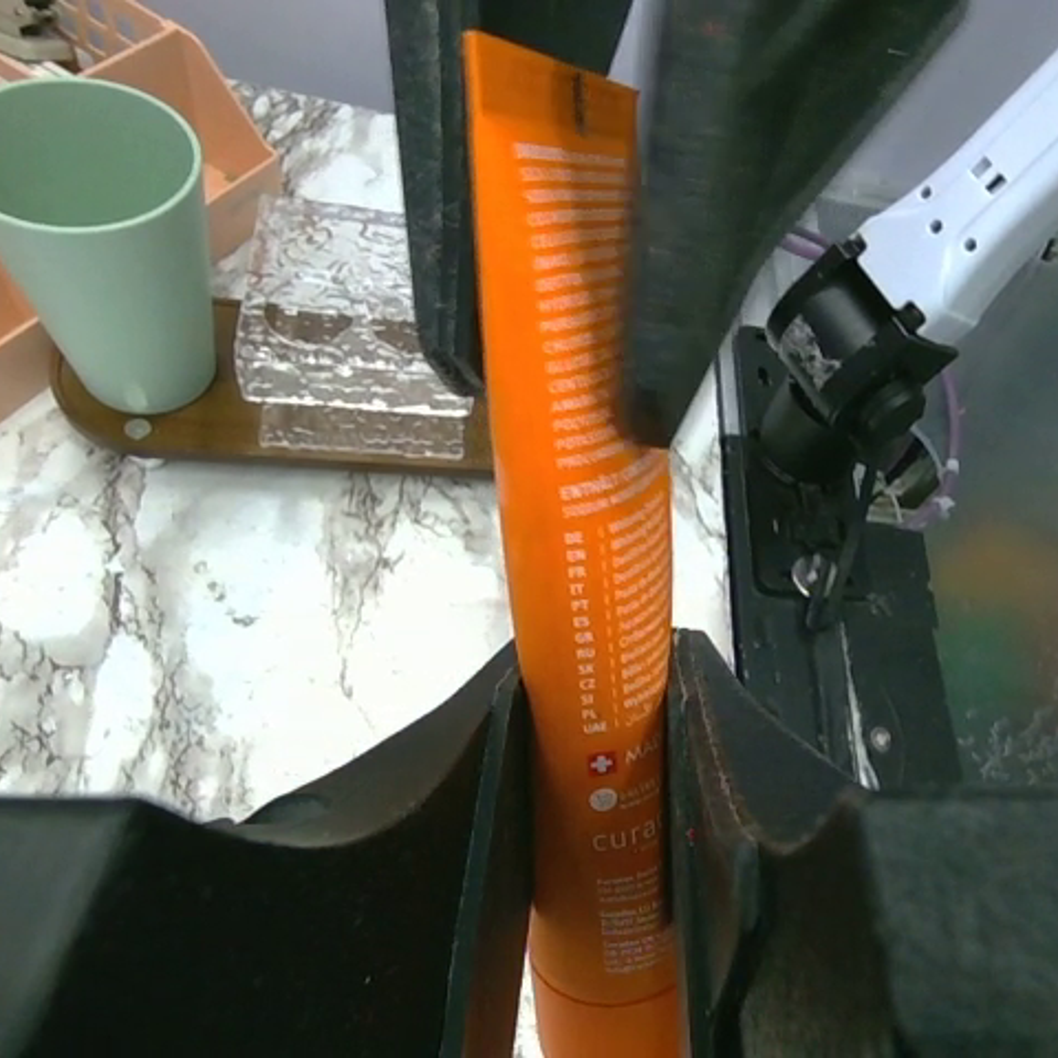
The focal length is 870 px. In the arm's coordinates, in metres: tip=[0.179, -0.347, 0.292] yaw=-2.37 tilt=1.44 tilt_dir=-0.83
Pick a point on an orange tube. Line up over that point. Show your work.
Orange tube: at (585, 497)
Where the gripper would land: (607, 648)
Offset right in the picture ≈ -0.013 m
Offset up in the picture ≈ -0.007 m, after correcting for the viewing angle (in raw pixels, the point is above the landing spot)
Picture right, in the arm's axes = (cos(yaw), sin(yaw)) = (cos(-2.37), sin(-2.37)) = (-0.717, -0.697)
Picture up, in the arm's axes = (-sin(yaw), cos(yaw)) = (0.697, -0.717)
Move = offset right × picture right + offset up × picture up = -0.013 × (-0.717, -0.697) + (-0.007) × (0.697, -0.717) = (0.004, 0.014) m
Goal = tip + move = (0.179, -0.347) + (0.004, 0.014) = (0.183, -0.333) m
Length of the move = √(0.004² + 0.014²) = 0.015 m
Already lined up (within 0.02 m)? 0.015 < 0.02, so yes
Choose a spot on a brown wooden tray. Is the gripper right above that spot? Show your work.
Brown wooden tray: at (217, 428)
Where the gripper would land: (607, 648)
Offset right in the picture ≈ -0.154 m
Offset up in the picture ≈ 0.213 m
Picture right, in the arm's axes = (cos(yaw), sin(yaw)) = (cos(-2.37), sin(-2.37)) = (-0.717, -0.697)
Picture up, in the arm's axes = (-sin(yaw), cos(yaw)) = (0.697, -0.717)
Move = offset right × picture right + offset up × picture up = -0.154 × (-0.717, -0.697) + 0.213 × (0.697, -0.717) = (0.259, -0.045) m
Goal = tip + move = (0.179, -0.347) + (0.259, -0.045) = (0.438, -0.392) m
Length of the move = √(0.259² + (-0.045)²) = 0.263 m
Lined up (within 0.02 m)? 0.263 ≥ 0.02, so no
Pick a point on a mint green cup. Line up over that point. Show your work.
Mint green cup: at (76, 170)
Where the gripper would land: (607, 648)
Offset right in the picture ≈ -0.208 m
Offset up in the picture ≈ 0.269 m
Picture right, in the arm's axes = (cos(yaw), sin(yaw)) = (cos(-2.37), sin(-2.37)) = (-0.717, -0.697)
Picture up, in the arm's axes = (-sin(yaw), cos(yaw)) = (0.697, -0.717)
Move = offset right × picture right + offset up × picture up = -0.208 × (-0.717, -0.697) + 0.269 × (0.697, -0.717) = (0.337, -0.048) m
Goal = tip + move = (0.179, -0.347) + (0.337, -0.048) = (0.516, -0.395) m
Length of the move = √(0.337² + (-0.048)²) = 0.340 m
Already lined up (within 0.02 m)? 0.340 ≥ 0.02, so no
